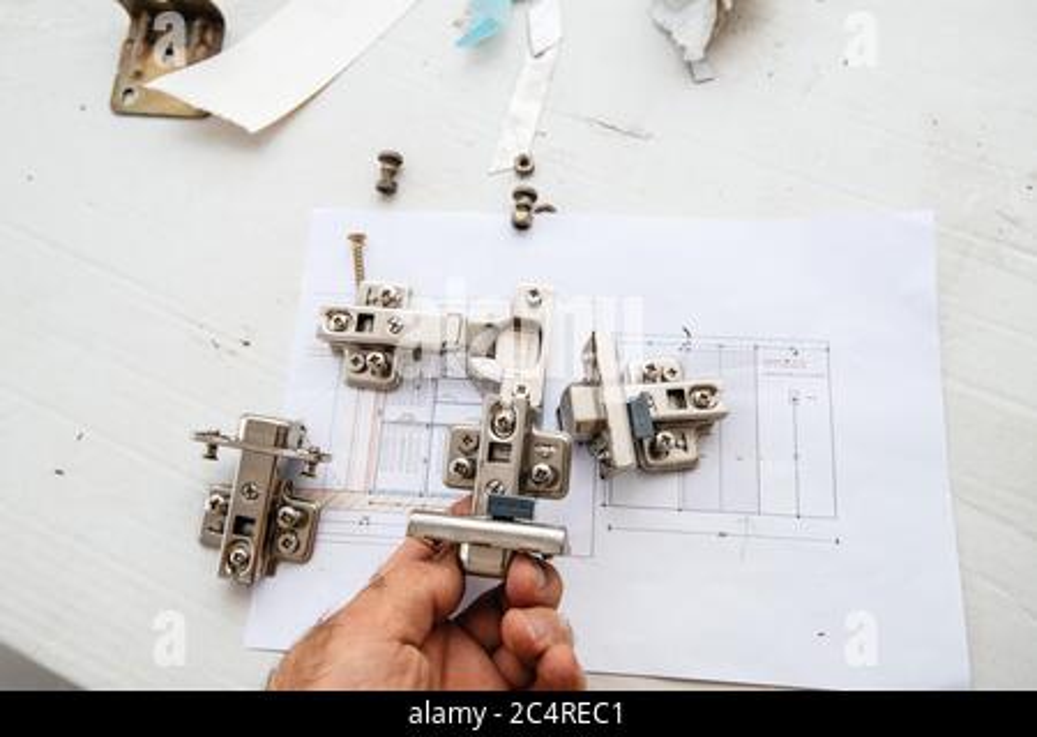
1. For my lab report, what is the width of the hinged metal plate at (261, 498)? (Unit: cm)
4.6 centimetres
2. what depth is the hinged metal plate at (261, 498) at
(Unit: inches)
15.5 inches
